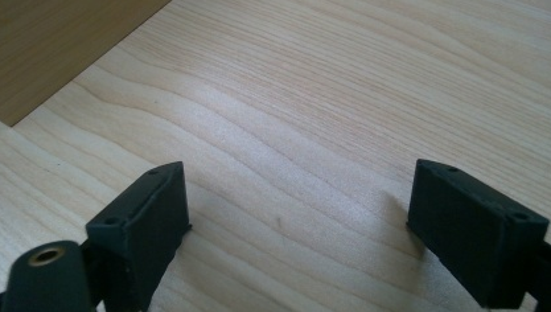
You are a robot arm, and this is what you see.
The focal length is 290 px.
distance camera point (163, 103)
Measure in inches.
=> 5.0 in
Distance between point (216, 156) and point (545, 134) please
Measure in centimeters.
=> 13.7 cm
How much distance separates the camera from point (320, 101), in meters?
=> 0.128 m
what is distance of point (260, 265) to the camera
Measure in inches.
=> 3.7 in
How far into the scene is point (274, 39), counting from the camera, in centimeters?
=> 14.8 cm
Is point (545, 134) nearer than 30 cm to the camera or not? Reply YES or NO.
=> YES
